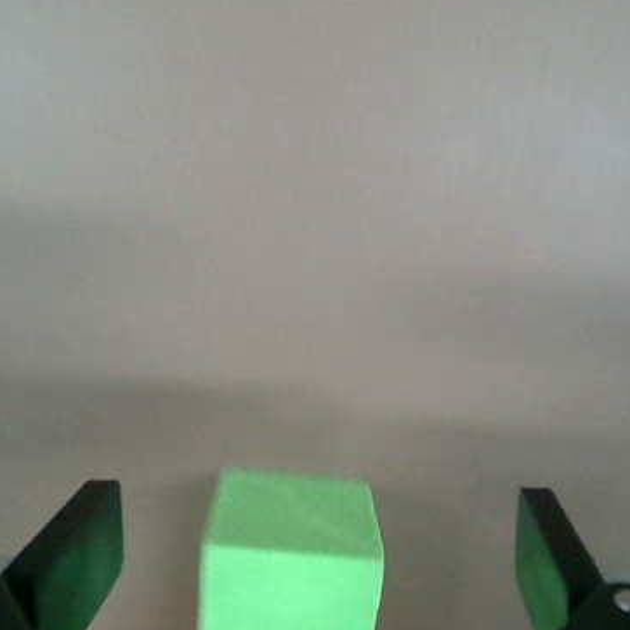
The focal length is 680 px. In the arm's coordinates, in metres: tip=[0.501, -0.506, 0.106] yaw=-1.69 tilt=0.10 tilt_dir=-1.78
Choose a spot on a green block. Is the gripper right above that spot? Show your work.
Green block: at (292, 570)
Where the gripper would land: (310, 388)
Error right in the picture ≈ -0.009 m
Error up in the picture ≈ -0.044 m
Picture right, in the arm's axes = (cos(yaw), sin(yaw)) = (cos(-1.69), sin(-1.69)) = (-0.119, -0.993)
Picture up, in the arm's axes = (-sin(yaw), cos(yaw)) = (0.993, -0.119)
Move = error right · picture right + error up · picture up = -0.009 · (-0.119, -0.993) + (-0.044) · (0.993, -0.119) = (-0.043, 0.014) m
Goal = tip + move = (0.501, -0.506) + (-0.043, 0.014) = (0.458, -0.492) m
Distance to move = √((-0.043)² + 0.014²) = 0.045 m
Lined up (within 0.02 m)? 0.045 ≥ 0.02, so no
